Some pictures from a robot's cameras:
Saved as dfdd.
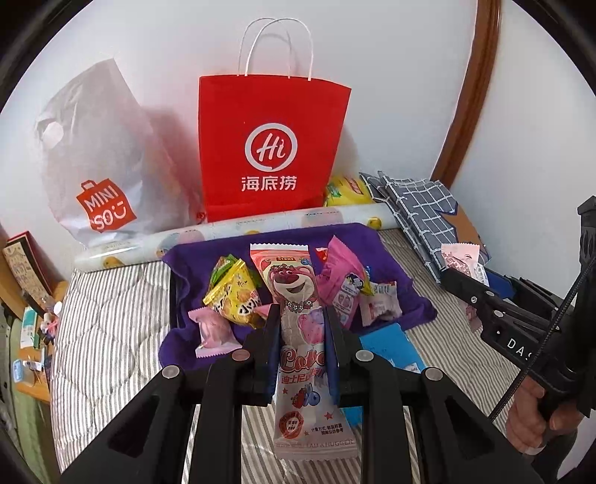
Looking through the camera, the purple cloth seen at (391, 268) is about 34 cm away.
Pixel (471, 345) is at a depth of 29 cm.
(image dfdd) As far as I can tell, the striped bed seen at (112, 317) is 24 cm from the camera.
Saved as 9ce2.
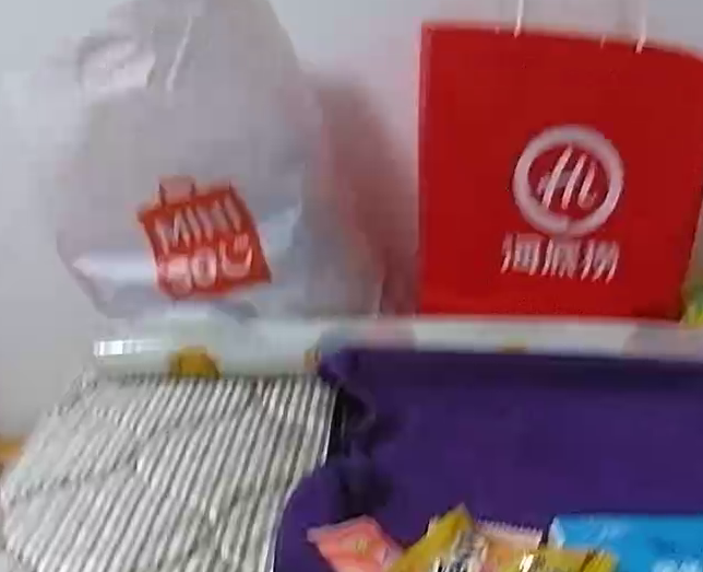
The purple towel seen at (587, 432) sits 43 cm from the camera.
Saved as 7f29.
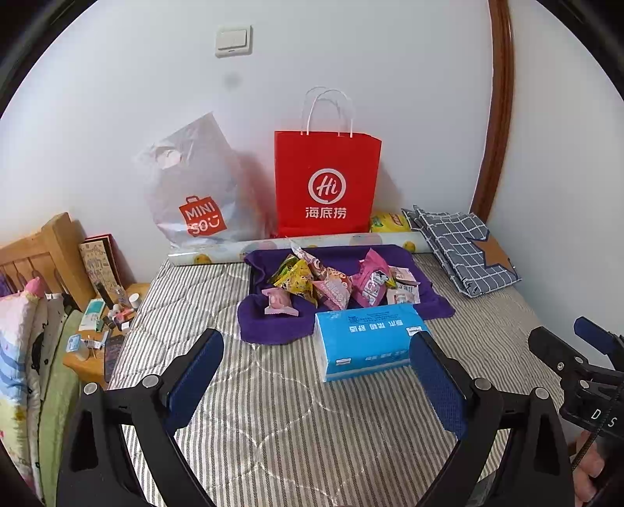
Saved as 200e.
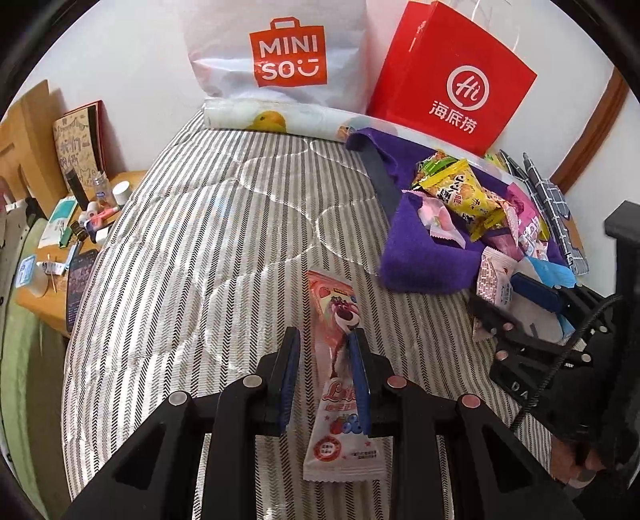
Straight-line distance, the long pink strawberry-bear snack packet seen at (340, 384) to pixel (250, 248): 11 cm.
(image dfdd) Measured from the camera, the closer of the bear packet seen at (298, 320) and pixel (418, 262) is the bear packet seen at (298, 320).
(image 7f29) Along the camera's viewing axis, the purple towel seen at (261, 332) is 33 cm out.
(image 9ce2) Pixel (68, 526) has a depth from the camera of 37 cm.
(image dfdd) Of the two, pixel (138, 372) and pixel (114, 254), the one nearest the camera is pixel (138, 372).
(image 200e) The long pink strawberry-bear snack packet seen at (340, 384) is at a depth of 12 cm.
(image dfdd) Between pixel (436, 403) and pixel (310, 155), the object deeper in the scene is pixel (310, 155).
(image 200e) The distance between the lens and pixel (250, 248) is 17 cm.
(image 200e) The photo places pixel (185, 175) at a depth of 20 cm.
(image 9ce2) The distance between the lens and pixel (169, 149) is 46 cm.
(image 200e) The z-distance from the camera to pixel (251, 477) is 5 cm.
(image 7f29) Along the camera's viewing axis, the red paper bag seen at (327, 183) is 51 cm out.
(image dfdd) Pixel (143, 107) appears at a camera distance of 27 cm.
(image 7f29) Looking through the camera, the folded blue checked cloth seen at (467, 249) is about 55 cm away.
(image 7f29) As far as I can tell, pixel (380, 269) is 42 cm from the camera.
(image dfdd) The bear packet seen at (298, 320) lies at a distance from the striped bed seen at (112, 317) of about 31 cm.
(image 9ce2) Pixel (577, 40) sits 46 cm from the camera.
